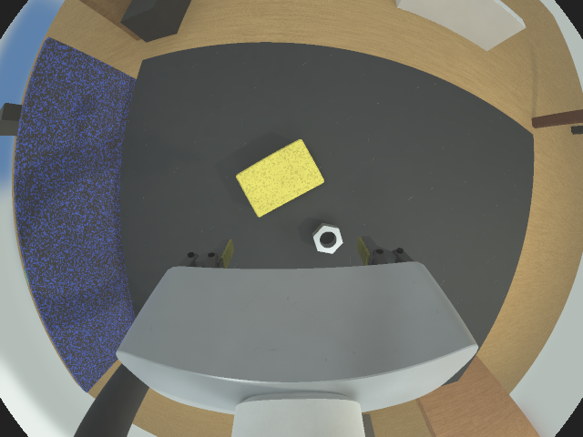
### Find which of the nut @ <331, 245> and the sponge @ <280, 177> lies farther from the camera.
nut

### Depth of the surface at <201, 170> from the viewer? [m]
0.311

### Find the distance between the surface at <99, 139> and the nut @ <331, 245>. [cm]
54.0

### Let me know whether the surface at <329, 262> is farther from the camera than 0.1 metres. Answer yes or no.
yes

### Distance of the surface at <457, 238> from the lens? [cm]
31.0

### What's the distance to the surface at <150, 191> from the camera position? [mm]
321

